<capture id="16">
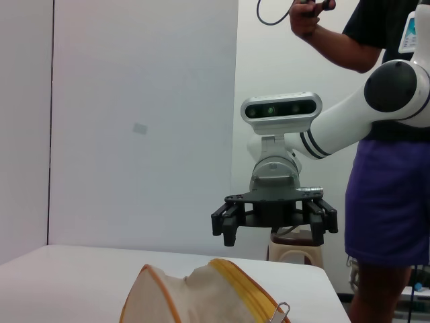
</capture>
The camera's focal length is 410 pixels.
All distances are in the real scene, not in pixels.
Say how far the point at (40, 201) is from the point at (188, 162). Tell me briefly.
Roughly 326 millimeters.
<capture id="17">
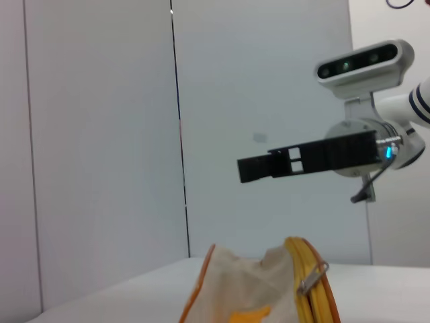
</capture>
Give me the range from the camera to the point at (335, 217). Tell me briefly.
Approximately 809 millimeters.
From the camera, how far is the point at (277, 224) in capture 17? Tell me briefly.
Looks like 867 millimeters.
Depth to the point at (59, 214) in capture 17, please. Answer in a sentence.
It's about 693 millimeters away.
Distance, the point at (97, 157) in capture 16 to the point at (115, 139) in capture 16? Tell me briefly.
Around 55 millimeters.
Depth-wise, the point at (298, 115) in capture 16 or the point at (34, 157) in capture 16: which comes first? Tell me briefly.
The point at (298, 115) in capture 16.
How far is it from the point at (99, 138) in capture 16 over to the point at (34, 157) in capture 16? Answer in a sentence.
The distance is about 138 millimeters.
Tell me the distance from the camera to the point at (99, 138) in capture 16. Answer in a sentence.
It's about 899 millimeters away.
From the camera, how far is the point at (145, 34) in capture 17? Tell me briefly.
905 millimeters from the camera.
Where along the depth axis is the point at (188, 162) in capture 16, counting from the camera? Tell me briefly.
Roughly 881 millimeters from the viewpoint.
